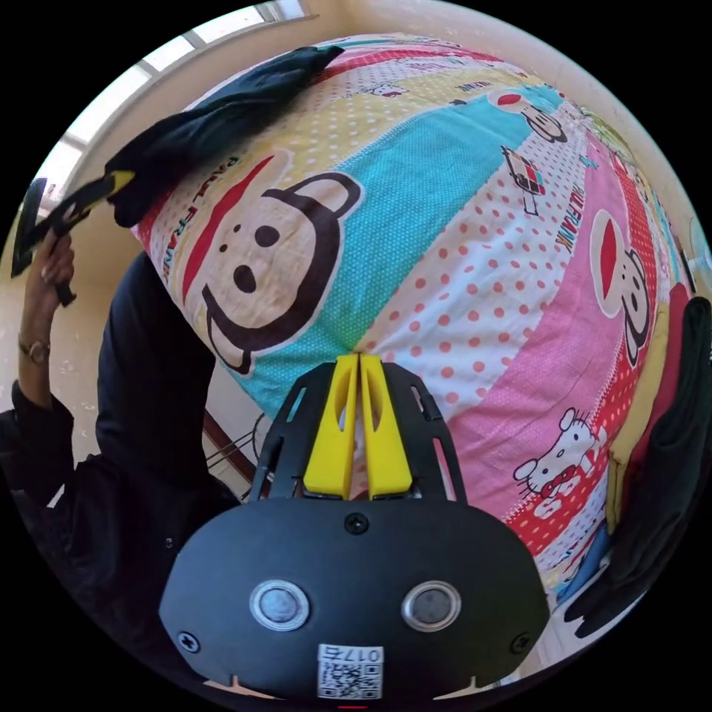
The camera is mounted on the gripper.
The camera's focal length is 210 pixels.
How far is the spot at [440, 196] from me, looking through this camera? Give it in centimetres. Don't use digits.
thirteen centimetres
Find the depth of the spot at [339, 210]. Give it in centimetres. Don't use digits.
fourteen centimetres
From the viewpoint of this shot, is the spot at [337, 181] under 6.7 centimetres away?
no
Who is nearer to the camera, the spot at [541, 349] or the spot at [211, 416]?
the spot at [541, 349]
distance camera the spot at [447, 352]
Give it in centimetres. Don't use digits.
fourteen centimetres
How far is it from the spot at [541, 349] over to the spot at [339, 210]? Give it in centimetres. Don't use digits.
nineteen centimetres
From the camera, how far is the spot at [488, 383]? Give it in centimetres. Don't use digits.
thirteen centimetres
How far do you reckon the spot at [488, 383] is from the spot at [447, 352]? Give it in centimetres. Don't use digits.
four centimetres
